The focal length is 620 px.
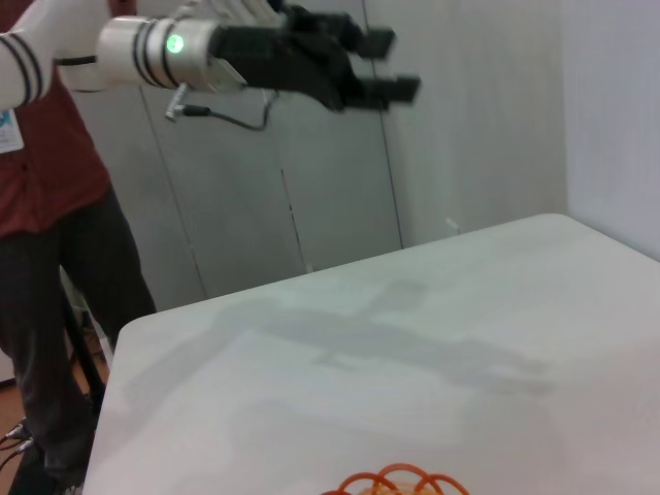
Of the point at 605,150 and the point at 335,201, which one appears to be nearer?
the point at 605,150

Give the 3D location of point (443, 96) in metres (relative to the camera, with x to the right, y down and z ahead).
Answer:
(0.224, -0.320, 1.308)

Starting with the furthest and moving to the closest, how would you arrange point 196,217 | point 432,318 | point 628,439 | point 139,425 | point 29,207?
point 196,217, point 29,207, point 432,318, point 139,425, point 628,439

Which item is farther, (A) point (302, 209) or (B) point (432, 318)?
(A) point (302, 209)

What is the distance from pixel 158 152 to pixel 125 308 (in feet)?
1.58

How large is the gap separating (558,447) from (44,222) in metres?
1.09

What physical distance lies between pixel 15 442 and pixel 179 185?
788 millimetres

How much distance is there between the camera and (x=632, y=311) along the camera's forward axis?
2.020ft

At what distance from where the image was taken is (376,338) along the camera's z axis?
643mm

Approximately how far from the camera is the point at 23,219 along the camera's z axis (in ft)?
3.97

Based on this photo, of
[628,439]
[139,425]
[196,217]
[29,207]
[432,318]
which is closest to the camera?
[628,439]

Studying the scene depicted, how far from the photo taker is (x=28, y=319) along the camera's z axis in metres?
1.29

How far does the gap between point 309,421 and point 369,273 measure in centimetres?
28.9

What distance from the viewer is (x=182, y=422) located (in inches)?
22.25

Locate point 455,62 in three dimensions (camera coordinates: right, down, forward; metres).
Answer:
(0.229, -0.362, 1.213)

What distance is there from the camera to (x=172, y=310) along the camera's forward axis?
78.2cm

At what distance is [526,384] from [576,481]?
0.12m

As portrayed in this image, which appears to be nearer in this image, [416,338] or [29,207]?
[416,338]

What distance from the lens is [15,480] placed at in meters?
1.45

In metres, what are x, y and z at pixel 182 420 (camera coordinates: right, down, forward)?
(-0.140, 0.155, 0.568)

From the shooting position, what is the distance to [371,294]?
739 mm

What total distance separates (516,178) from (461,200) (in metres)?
0.27

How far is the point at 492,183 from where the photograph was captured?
1182mm
